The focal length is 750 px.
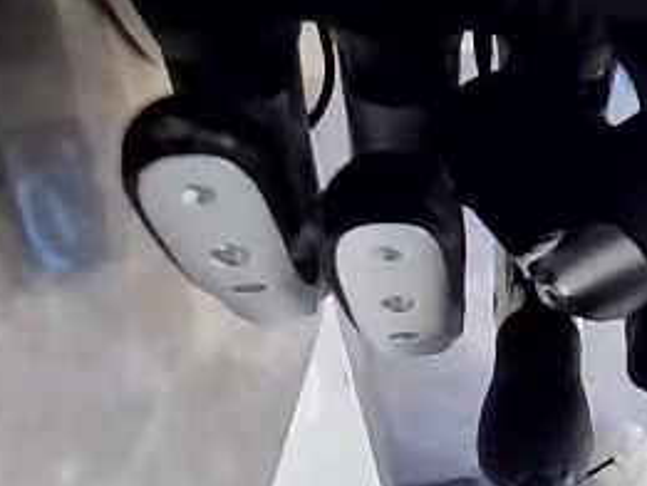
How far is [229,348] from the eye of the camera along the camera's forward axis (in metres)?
0.16

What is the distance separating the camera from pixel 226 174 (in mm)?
97

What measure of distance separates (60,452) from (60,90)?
1.91 inches

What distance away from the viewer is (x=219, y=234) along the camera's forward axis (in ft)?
0.36

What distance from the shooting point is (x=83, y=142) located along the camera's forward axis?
12.1 cm

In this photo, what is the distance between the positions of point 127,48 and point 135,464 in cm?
6.3

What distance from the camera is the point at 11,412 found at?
10.3cm

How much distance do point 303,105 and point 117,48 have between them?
0.03 m

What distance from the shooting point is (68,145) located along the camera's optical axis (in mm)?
119

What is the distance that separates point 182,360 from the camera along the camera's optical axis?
14.1 cm

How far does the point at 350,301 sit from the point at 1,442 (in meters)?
0.05

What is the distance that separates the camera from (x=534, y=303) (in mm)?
119

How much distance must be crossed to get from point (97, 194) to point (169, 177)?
2.8 cm

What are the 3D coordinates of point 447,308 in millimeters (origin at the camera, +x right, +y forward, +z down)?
(18, 113, 10)

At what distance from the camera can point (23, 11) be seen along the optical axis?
0.11 m

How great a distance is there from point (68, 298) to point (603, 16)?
0.267ft

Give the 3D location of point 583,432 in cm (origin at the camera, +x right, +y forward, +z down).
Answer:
(4.0, 11.1, 3.0)

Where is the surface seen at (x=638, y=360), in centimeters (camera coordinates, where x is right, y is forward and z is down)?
(4.2, 9.3, 1.5)
